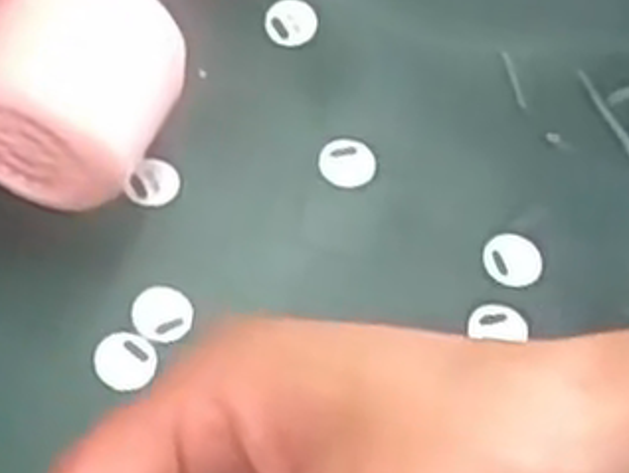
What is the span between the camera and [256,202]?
1.402ft

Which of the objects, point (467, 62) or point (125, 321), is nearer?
point (125, 321)

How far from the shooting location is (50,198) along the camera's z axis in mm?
407

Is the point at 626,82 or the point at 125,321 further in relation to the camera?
the point at 626,82

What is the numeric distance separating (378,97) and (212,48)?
55 millimetres

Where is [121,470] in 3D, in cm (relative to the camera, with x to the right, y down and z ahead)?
(-4.0, 4.8, 29.7)

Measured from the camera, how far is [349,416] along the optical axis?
290 millimetres

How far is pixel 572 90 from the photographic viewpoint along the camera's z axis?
456 mm

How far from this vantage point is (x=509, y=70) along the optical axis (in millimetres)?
462

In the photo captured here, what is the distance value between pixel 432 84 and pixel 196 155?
8.0 cm

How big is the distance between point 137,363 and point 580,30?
19.9 centimetres

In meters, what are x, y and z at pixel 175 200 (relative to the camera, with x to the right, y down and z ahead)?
(-0.041, -0.011, 0.425)

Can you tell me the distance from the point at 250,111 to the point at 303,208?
3.9 centimetres

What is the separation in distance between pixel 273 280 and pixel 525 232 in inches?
2.98

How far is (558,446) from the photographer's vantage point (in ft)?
0.976

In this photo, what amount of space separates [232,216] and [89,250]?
4.3 centimetres

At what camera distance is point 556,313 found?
41.5 cm

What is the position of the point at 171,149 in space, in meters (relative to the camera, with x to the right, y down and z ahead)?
(-0.044, -0.026, 0.434)

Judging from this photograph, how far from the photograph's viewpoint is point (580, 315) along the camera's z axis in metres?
0.415

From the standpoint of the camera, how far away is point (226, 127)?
0.441 metres
